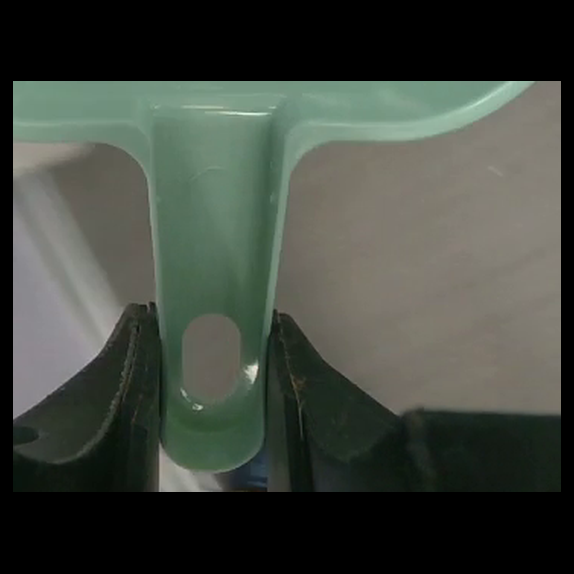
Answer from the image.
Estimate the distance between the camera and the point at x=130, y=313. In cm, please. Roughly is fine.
13 cm
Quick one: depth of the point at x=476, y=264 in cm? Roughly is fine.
38 cm
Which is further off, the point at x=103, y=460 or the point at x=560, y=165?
the point at x=560, y=165
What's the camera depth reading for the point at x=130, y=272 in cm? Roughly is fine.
44 cm
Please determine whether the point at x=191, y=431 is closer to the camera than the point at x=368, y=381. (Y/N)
Y
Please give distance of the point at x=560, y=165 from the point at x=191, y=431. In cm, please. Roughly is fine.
31 cm
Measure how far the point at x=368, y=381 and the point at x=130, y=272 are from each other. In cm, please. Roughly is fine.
19 cm
